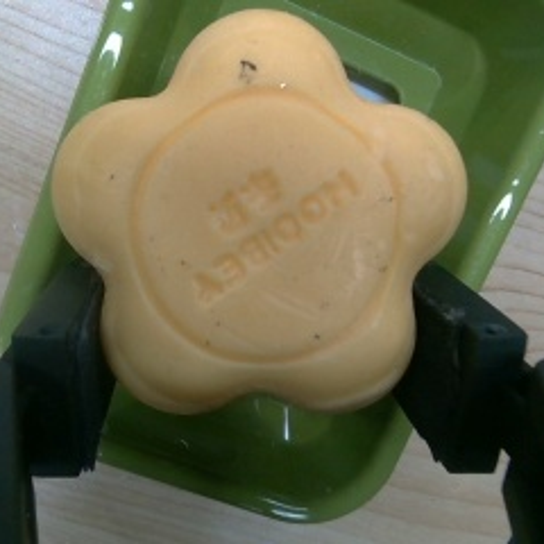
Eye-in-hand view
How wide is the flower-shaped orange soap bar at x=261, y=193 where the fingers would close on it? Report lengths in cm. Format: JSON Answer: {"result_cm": 6.2}
